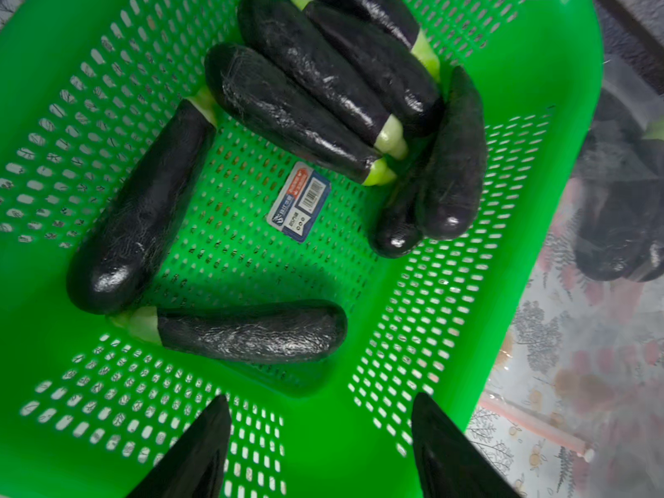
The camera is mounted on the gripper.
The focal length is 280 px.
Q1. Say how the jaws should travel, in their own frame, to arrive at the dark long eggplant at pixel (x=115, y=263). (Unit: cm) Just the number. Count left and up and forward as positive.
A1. [+11.5, +0.8, +7.6]

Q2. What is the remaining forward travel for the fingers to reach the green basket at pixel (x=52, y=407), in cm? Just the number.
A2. 2.2

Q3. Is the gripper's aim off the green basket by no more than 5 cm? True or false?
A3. false

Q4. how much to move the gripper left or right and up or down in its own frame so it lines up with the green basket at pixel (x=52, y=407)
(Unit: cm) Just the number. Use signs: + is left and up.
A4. [+12.3, -3.2]

